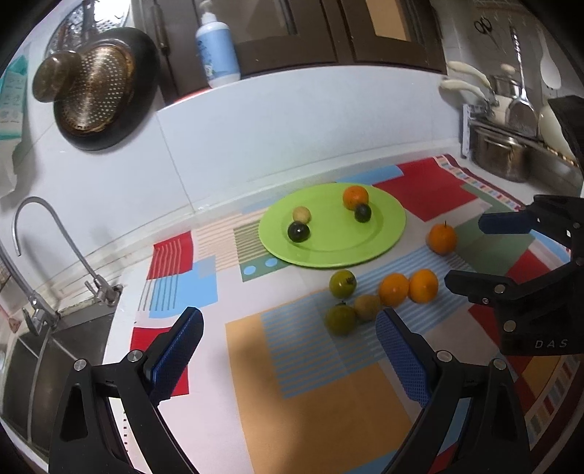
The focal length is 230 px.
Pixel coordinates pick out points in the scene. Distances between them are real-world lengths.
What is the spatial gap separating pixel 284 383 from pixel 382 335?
113 mm

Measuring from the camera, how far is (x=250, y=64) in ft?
1.05

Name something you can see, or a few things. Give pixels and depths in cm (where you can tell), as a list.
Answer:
- steel pot (499, 153)
- green plate (382, 233): 27.7 cm
- small pale fruit (302, 215): 33.1 cm
- sink (54, 350)
- tap (62, 231)
- lotion bottle (217, 47)

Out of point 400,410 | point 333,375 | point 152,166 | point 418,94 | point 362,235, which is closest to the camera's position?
point 400,410

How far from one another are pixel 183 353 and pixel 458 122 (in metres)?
0.75

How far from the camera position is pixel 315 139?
382 mm

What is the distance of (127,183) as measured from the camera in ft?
1.04

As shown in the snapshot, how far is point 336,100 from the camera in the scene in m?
0.34

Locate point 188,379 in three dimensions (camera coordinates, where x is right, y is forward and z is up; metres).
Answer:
(-0.102, 0.181, -0.133)

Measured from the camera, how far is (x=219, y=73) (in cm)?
27.5

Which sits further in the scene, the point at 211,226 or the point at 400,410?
the point at 211,226

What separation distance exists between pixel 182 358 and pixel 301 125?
1.287 ft

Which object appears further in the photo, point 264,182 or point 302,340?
point 264,182

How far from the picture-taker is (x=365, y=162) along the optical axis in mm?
417

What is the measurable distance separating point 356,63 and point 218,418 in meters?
0.63

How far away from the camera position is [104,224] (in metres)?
0.34

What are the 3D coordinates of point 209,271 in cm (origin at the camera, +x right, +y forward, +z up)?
(-11.6, 31.1, -3.5)

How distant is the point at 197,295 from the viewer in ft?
0.91
